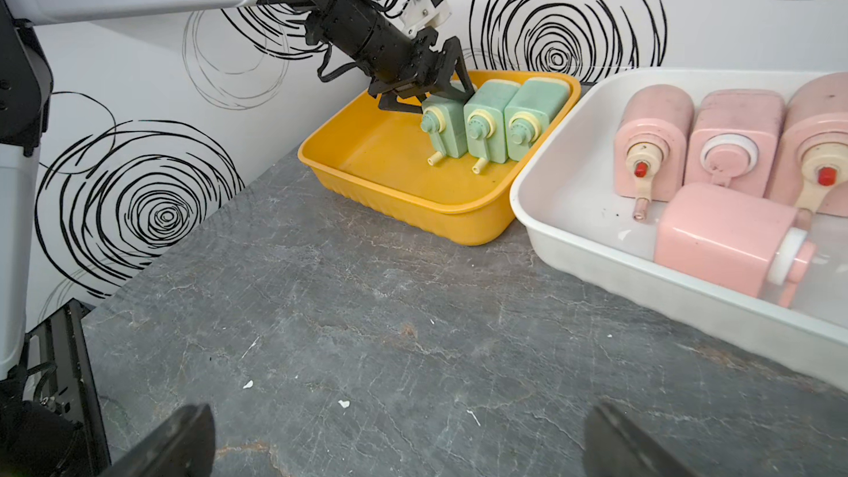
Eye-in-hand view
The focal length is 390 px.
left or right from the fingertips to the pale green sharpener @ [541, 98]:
right
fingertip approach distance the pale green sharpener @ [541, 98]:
37.5 centimeters
